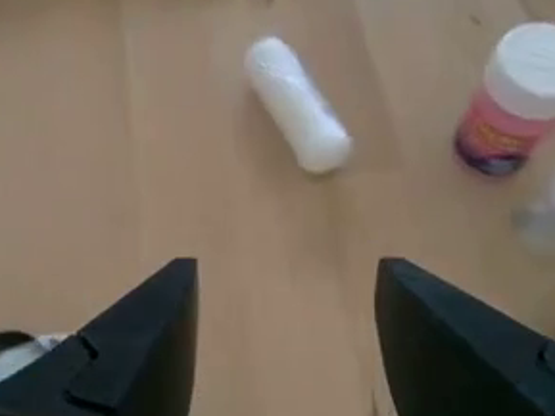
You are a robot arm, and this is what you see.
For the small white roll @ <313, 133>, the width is 0.03 m.
